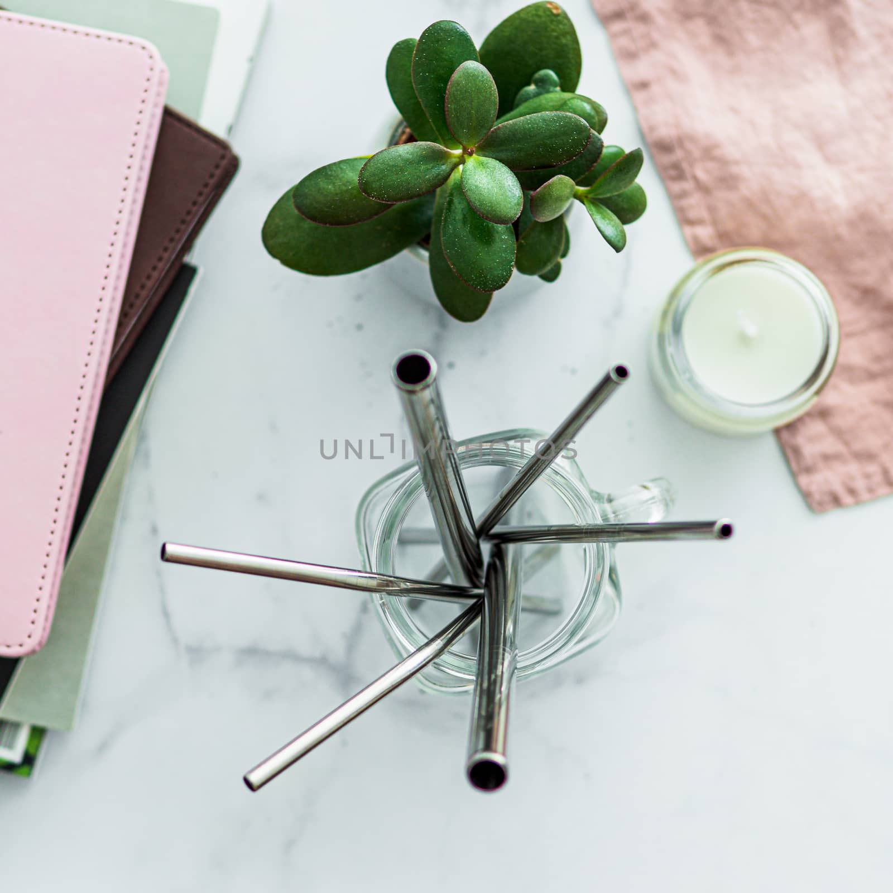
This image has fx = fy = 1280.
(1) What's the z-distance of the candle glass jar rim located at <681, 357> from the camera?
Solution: In camera coordinates, the candle glass jar rim located at <681, 357> has a depth of 511 mm.
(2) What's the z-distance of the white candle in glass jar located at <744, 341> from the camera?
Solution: In camera coordinates, the white candle in glass jar located at <744, 341> has a depth of 521 mm.
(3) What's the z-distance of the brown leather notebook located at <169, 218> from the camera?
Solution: In camera coordinates, the brown leather notebook located at <169, 218> has a depth of 508 mm.
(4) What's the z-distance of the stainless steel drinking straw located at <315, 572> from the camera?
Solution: In camera coordinates, the stainless steel drinking straw located at <315, 572> has a depth of 362 mm.
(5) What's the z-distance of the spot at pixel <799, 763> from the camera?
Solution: In camera coordinates, the spot at pixel <799, 763> has a depth of 526 mm.
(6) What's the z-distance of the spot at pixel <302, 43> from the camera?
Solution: In camera coordinates, the spot at pixel <302, 43> has a depth of 535 mm.
